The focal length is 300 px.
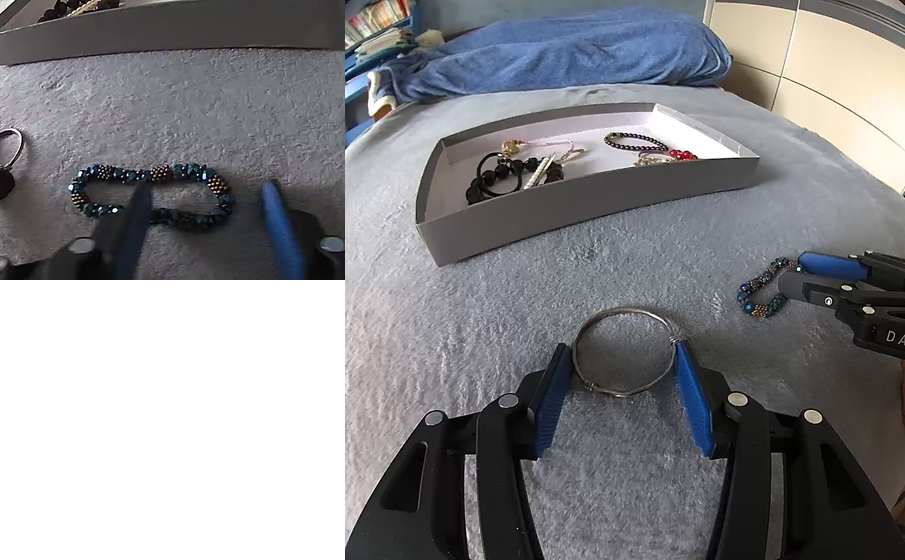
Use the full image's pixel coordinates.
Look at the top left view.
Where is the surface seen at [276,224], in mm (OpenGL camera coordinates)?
(33, -28, -90)

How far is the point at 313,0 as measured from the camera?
13.7 cm

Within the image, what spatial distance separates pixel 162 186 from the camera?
0.134 metres

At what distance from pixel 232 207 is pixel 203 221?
13 mm

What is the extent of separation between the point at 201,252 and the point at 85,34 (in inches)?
6.39

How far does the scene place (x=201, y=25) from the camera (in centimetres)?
17.1

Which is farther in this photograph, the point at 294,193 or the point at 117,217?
the point at 294,193

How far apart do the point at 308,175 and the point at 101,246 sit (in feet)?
0.286

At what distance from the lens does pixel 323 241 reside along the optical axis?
0.072m

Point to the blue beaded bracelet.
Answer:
(155, 197)

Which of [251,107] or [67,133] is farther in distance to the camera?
[67,133]

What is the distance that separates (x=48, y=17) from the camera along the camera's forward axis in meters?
0.267

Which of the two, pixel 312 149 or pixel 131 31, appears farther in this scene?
pixel 131 31

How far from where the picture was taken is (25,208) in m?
0.143

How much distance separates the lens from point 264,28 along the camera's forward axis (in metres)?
0.162

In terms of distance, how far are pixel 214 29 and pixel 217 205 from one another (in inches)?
4.21

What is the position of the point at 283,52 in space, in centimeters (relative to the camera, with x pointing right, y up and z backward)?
(6.7, 5.3, -16.9)

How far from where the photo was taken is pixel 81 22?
0.187 metres
